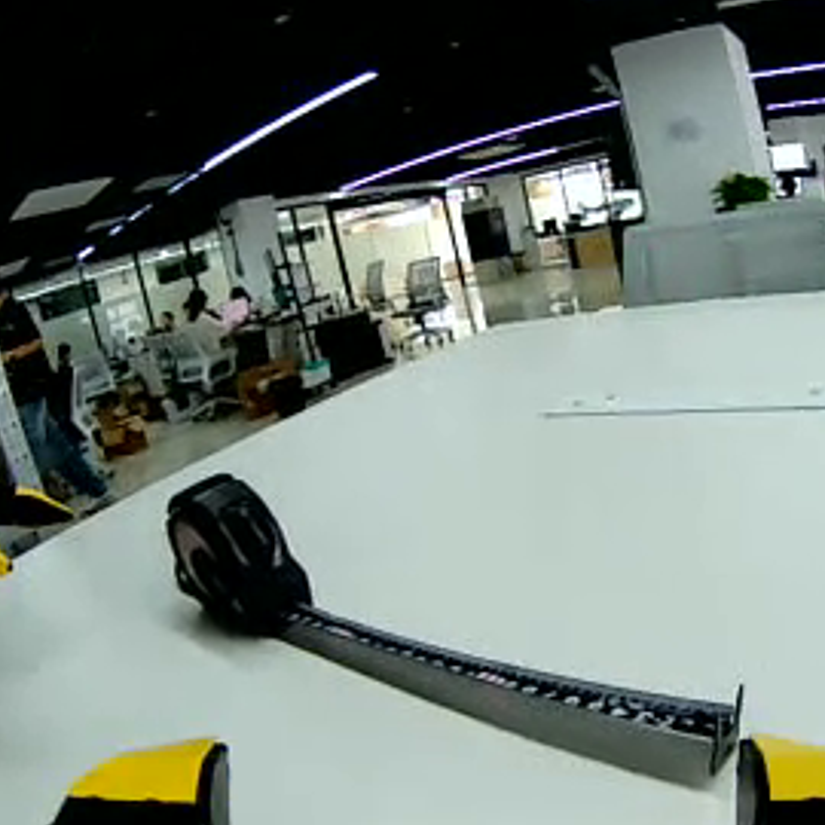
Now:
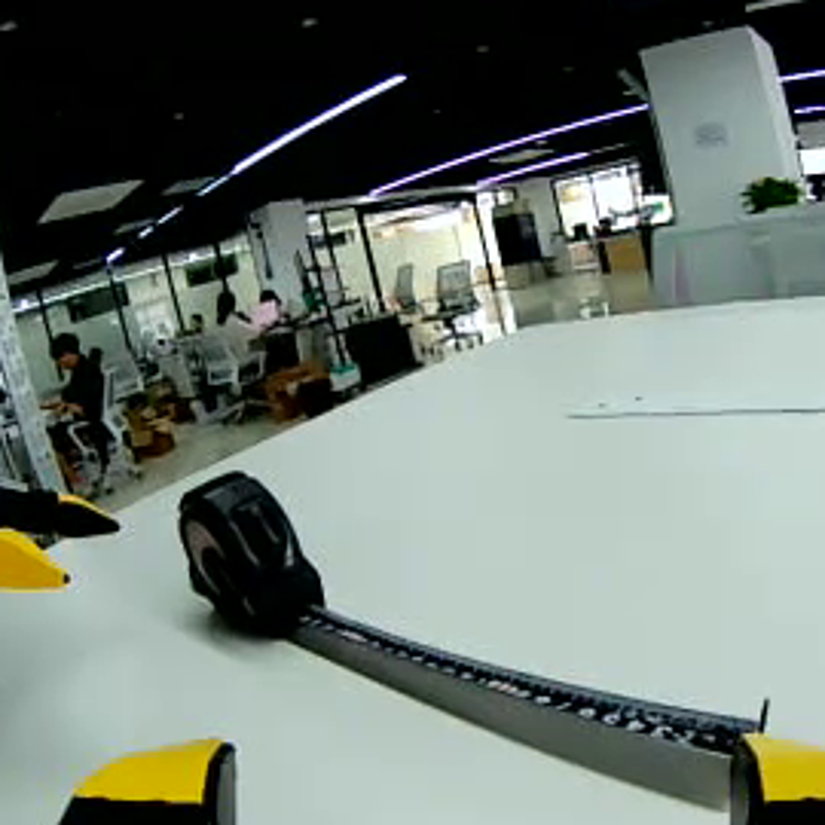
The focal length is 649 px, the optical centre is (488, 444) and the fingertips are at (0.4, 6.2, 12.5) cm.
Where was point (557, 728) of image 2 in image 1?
[547, 718]
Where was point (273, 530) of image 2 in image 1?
[262, 531]
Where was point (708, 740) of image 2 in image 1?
[687, 724]
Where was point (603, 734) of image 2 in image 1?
[591, 723]
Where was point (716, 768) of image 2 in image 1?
[695, 750]
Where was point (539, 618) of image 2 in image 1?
[523, 613]
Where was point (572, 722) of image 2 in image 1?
[564, 713]
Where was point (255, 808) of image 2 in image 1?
[253, 803]
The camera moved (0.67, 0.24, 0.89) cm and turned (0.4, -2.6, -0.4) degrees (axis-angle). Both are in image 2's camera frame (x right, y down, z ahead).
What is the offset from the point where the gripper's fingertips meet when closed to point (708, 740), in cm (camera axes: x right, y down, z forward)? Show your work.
Same point in image 1: (687, 724)
Lens distortion: too large to triangulate
Depth by eye ≈ 17.8 cm
Right of the camera ≈ 6.8 cm
Down from the camera ≈ 9.2 cm
Offset = (right, down, depth) - fingertips = (6.8, 9.2, 17.8) - (0.4, 6.2, 12.5) = (6.4, 3.0, 5.3) cm
Between the fingers? no
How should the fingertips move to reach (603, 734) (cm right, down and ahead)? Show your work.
Same point in image 1: (591, 723)
Lens distortion: large, but it mostly cancels out here
Without the rotation = (591, 723) rotated by (-0.4, 2.6, 0.4) degrees = (620, 732)
Parallax in x = 620 - 603 = 17 px
Pixels from centre = 620 - 488 = 132 px
Depth = (focal length × move right - pixels from centre × move ahead) / parallax = (649 × 0.67 - 132 × 0.89) / 17 = (434.83 - 117.48) / 17 = 317.35 / 17 = 18.7 cm
Right of the camera ≈ 3.6 cm
Down from the camera ≈ 9.1 cm
Offset = (right, down, depth) - fingertips = (3.6, 9.1, 18.7) - (0.4, 6.2, 12.5) = (3.2, 2.9, 6.2) cm
Between the fingers? no
